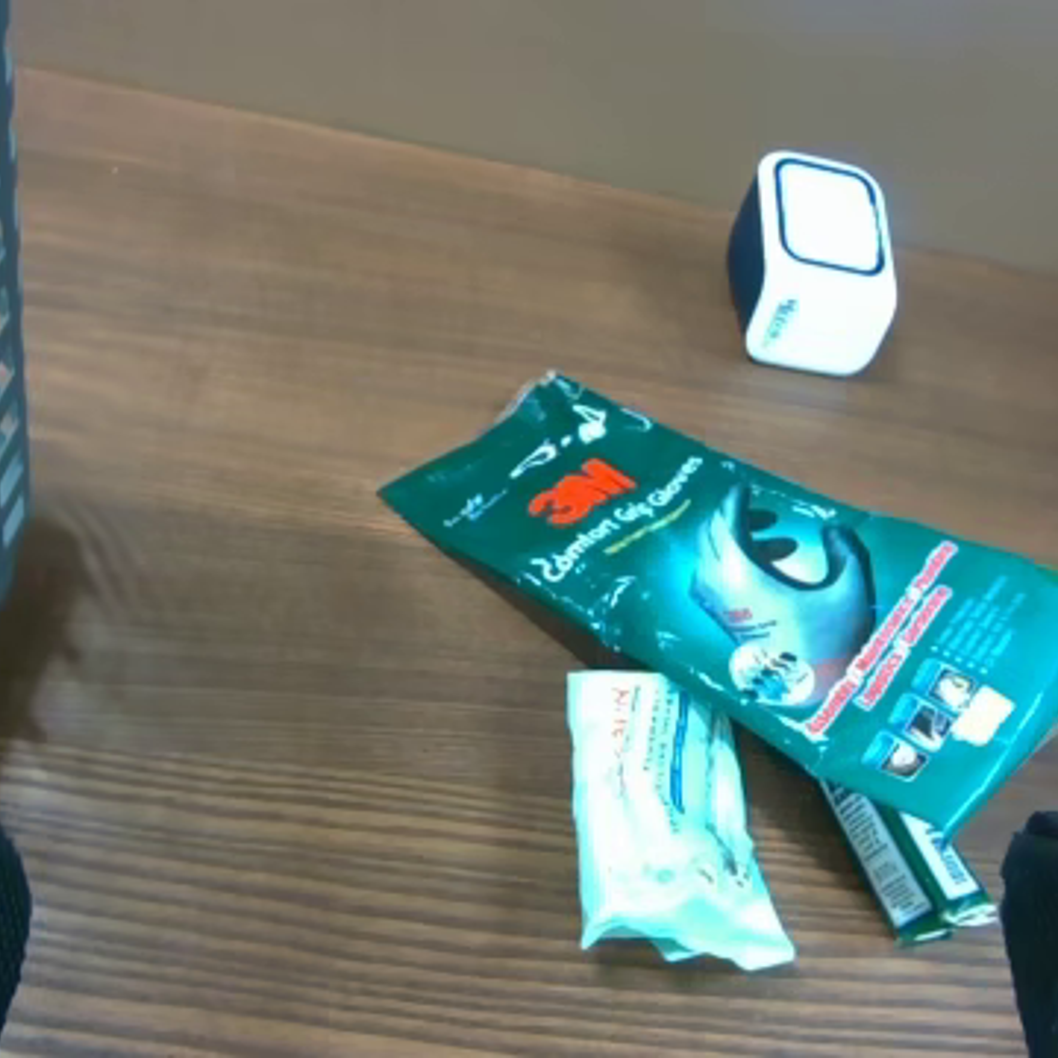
What length does the green packet at (900, 650) have in mm? A rough figure will do.
Maybe 298 mm.
